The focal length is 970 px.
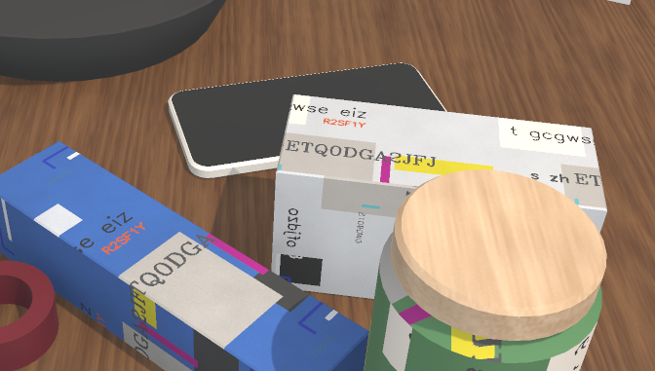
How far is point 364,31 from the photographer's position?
0.656 m

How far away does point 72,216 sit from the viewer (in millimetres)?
435

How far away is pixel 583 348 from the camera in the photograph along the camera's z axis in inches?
12.47

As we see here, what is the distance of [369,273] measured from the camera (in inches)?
17.92

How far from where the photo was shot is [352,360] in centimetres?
39.3

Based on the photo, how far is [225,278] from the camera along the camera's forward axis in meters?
0.412

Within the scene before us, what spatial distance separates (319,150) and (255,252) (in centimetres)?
7.8

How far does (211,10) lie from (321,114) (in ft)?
0.583

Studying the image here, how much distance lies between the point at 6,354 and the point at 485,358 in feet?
0.710

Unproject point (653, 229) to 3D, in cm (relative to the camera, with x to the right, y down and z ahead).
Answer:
(17.5, 2.3, 52.1)

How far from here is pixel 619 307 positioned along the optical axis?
0.475 metres

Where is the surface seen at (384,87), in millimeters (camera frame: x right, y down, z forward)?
(35, -60, 592)

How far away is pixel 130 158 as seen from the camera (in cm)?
53.6

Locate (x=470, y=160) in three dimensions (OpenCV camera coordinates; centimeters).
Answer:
(6.4, -1.1, 43.7)

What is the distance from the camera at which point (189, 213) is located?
0.504 m
